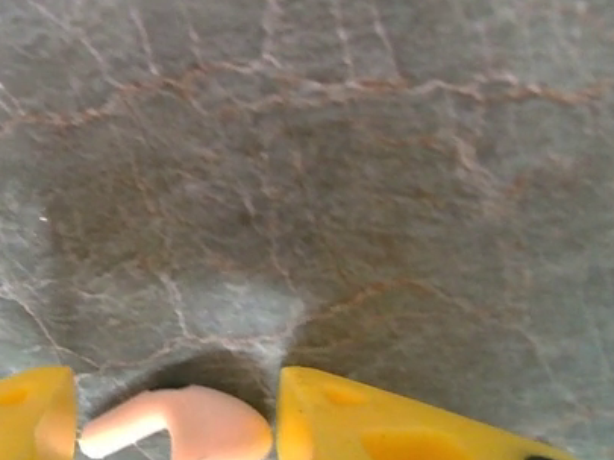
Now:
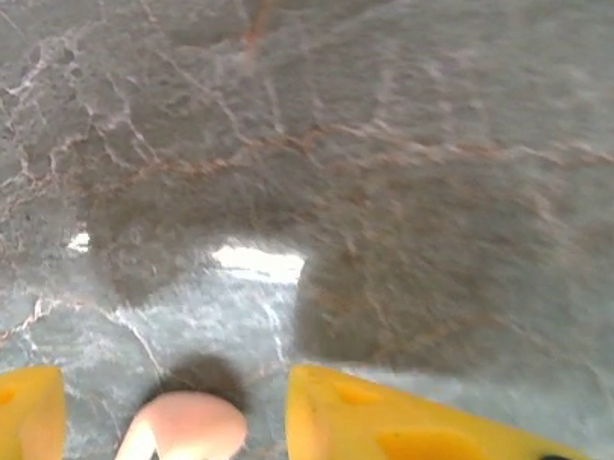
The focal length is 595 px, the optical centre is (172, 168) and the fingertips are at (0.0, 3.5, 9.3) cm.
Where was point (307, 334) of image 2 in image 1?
[210, 306]
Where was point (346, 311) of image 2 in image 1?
[251, 280]
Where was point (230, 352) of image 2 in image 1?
[130, 327]
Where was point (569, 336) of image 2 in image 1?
[499, 300]
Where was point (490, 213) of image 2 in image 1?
[403, 161]
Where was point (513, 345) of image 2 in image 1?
[438, 312]
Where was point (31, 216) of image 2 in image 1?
out of view
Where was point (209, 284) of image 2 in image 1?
[98, 253]
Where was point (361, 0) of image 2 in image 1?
out of view
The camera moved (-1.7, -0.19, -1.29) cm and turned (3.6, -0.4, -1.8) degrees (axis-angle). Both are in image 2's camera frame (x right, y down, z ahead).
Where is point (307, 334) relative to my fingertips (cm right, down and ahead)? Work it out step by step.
Same point in image 1: (210, 306)
Lens distortion: small
With the camera's turn undone = (210, 306) rotated by (-3.6, 0.4, 1.8) degrees = (210, 347)
Parallax in x = 210 - 307 = -97 px
Pixels from centre = 210 - 172 = 38 px
Depth = (focal length * move right - pixels from centre * move ahead) / parallax = (595 * (-1.7) - 38 * (-1.29)) / (-97) = (-1011.5 - (-49.02)) / (-97) = -962.48 / (-97) = 9.9 cm
Right of the camera = (x - centre x) * depth / focal length = (307 - 172) * 9.9 / 595 = 2.2 cm
Down from the camera = (y - centre y) * depth / focal length = (334 - 168) * 9.9 / 595 = 2.8 cm
Offset = (right, down, depth) - fingertips = (2.2, 2.8, 9.9) - (0.0, 3.5, 9.3) = (2.2, -0.7, 0.6) cm
Between the fingers? maybe
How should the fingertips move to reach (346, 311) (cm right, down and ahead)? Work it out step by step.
Same point in image 1: (251, 280)
Lens distortion: small
With the camera's turn undone = (251, 280) rotated by (-3.6, 0.4, 1.8) degrees = (252, 322)
Parallax in x = 252 - 346 = -94 px
Pixels from centre = 252 - 172 = 80 px
Depth = (focal length * move right - pixels from centre * move ahead) / parallax = (595 * (-1.7) - 80 * (-1.29)) / (-94) = (-1011.5 - (-103.2)) / (-94) = -908.3 / (-94) = 9.7 cm
Right of the camera = (x - centre x) * depth / focal length = (346 - 172) * 9.7 / 595 = 2.8 cm
Down from the camera = (y - centre y) * depth / focal length = (311 - 168) * 9.7 / 595 = 2.3 cm
Offset = (right, down, depth) - fingertips = (2.8, 2.3, 9.7) - (0.0, 3.5, 9.3) = (2.8, -1.2, 0.4) cm
Between the fingers? maybe
